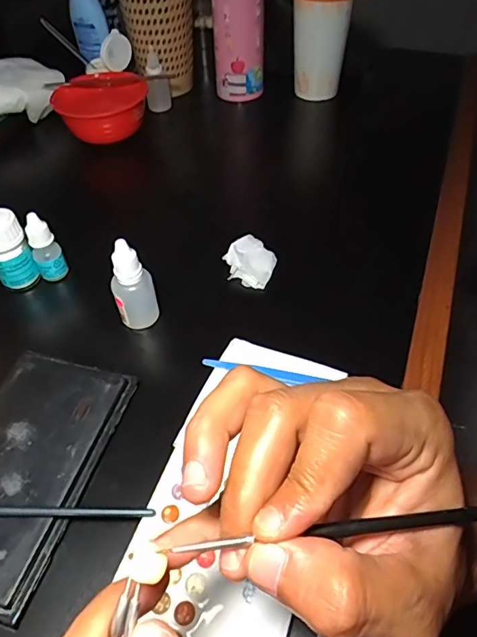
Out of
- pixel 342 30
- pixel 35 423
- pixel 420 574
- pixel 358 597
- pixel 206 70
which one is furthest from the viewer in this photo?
pixel 206 70

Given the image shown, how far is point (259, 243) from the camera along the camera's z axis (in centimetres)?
41.9

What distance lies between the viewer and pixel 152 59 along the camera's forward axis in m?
0.569

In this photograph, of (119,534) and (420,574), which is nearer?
(420,574)

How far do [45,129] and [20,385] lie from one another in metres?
0.411

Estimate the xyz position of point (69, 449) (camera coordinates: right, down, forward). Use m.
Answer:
(-0.106, 0.082, 0.306)

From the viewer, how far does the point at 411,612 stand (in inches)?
5.79

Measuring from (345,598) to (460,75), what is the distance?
2.733 ft

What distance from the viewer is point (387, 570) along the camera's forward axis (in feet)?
0.496

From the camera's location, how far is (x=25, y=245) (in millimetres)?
396

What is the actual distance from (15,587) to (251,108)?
634 millimetres

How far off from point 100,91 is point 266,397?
501mm

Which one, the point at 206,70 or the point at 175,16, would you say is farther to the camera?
the point at 206,70

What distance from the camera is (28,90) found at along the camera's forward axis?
1.799 ft

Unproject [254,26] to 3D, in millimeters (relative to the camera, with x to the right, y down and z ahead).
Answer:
(18, -335, 550)

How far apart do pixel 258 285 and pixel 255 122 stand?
0.399 m

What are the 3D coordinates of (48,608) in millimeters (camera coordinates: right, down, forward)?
(-102, 155, 266)

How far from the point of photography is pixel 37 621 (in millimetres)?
261

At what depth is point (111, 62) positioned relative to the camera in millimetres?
574

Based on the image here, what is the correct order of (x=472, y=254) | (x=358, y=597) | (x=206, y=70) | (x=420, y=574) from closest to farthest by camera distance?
(x=358, y=597) < (x=420, y=574) < (x=206, y=70) < (x=472, y=254)

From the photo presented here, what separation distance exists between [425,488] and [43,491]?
22.0 centimetres

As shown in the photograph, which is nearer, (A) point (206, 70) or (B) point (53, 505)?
(B) point (53, 505)

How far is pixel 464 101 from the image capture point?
2.858 feet
